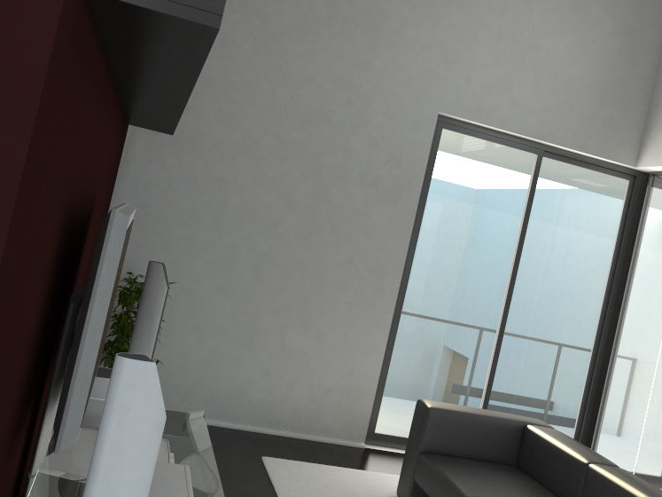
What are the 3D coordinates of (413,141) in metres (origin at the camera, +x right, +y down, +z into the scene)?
(0.65, -0.84, 6.13)

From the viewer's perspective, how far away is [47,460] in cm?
328

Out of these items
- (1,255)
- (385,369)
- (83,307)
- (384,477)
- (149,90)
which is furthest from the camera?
(385,369)

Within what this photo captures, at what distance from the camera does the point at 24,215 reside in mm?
1684

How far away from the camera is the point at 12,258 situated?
65.8 inches

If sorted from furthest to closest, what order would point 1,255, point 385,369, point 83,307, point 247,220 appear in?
1. point 385,369
2. point 247,220
3. point 83,307
4. point 1,255

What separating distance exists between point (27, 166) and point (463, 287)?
5.16 metres

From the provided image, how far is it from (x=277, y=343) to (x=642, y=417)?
2.92 m

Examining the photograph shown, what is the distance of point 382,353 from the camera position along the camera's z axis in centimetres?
619

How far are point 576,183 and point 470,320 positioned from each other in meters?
1.50

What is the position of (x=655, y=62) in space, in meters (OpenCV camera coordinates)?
(2.79, -1.59, 6.57)

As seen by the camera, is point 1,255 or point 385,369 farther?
point 385,369

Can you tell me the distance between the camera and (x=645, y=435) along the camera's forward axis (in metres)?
6.04

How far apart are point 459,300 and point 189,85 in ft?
13.2

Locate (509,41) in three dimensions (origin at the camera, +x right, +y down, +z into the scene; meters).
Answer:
(1.44, -1.68, 6.25)

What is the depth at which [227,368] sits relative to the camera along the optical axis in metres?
5.93

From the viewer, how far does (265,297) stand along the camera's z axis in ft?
19.5

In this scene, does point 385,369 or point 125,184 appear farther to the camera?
point 385,369

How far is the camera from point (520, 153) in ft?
21.2

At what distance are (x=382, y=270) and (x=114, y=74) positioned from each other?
3478 mm

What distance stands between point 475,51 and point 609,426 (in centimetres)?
329

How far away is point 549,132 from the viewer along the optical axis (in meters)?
6.39
